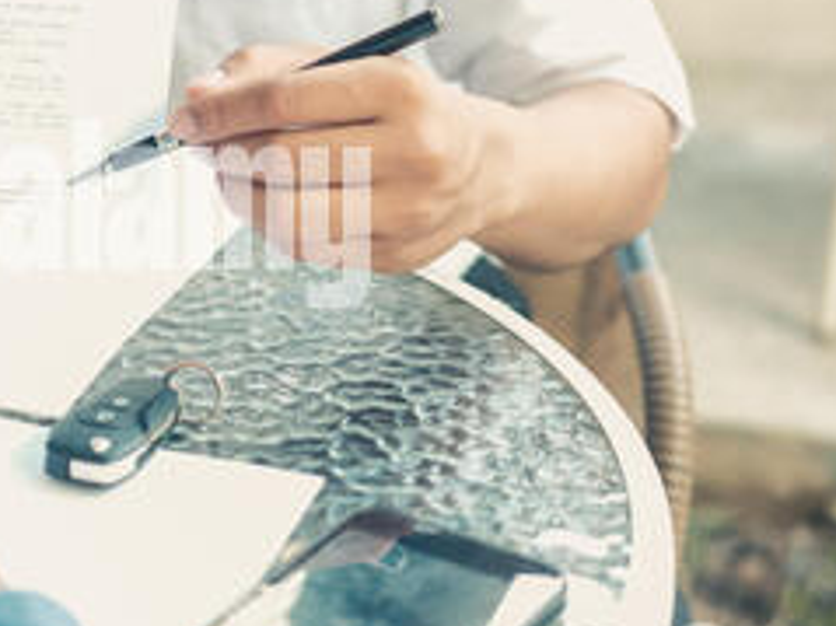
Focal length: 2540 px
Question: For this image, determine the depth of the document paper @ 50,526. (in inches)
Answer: 34.7

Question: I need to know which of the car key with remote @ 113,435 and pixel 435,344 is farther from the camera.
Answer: pixel 435,344

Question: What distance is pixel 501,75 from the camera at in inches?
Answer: 50.1

